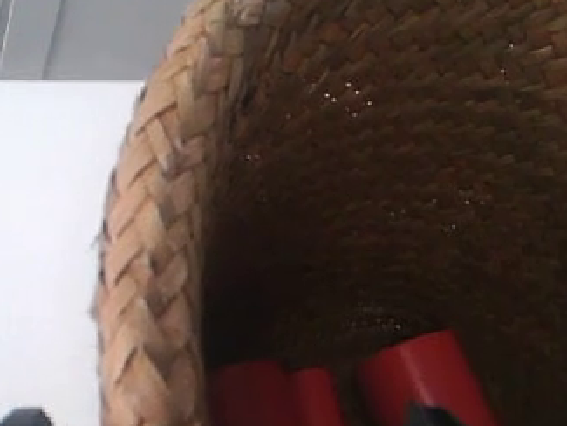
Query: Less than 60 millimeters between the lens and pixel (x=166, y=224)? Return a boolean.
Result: false
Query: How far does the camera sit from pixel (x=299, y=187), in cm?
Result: 26 centimeters
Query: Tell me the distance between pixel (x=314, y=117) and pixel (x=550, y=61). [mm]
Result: 77 millimeters
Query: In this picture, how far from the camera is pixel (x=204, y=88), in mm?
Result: 141 millimeters
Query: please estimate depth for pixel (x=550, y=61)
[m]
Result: 0.26 meters
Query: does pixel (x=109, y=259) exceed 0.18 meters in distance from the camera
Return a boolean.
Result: false
